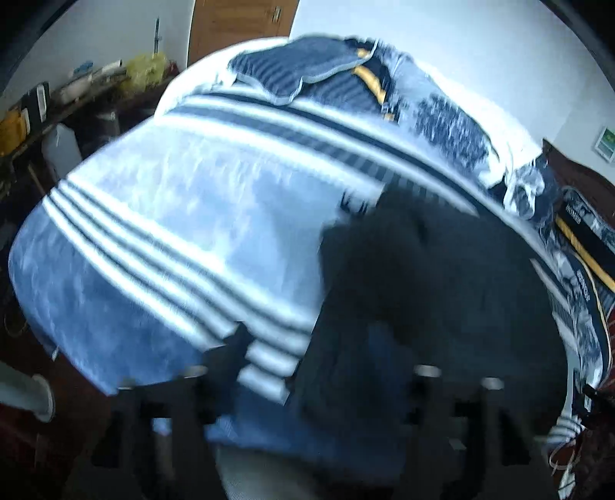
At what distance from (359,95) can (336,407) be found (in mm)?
894

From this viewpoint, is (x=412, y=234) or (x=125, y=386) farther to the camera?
(x=412, y=234)

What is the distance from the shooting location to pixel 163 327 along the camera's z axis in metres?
0.193

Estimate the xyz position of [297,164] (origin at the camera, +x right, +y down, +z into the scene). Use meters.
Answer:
(-0.019, -0.180, 0.399)

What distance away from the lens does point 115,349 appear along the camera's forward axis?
0.541 ft

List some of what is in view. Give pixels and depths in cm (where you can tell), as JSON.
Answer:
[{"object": "cluttered shelf", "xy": [57, 95]}, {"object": "dark coat", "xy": [434, 292]}, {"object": "striped blanket", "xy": [165, 238], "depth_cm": 24.9}]

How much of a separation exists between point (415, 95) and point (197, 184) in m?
0.829

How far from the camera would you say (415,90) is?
634 mm

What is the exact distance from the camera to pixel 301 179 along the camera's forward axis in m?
0.376

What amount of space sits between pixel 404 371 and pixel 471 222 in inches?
11.02

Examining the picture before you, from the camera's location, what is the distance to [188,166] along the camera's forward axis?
332mm

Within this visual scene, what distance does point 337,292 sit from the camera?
0.188m

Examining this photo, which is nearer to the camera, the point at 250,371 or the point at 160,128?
the point at 250,371

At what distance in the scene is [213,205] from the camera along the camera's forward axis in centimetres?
29.5

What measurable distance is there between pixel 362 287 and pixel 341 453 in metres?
0.162

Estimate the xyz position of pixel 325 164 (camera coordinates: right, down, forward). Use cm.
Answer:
(3.3, -19.2, 42.4)

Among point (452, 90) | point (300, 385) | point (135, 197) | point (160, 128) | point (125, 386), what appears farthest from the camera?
point (452, 90)

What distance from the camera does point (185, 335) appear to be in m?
0.196
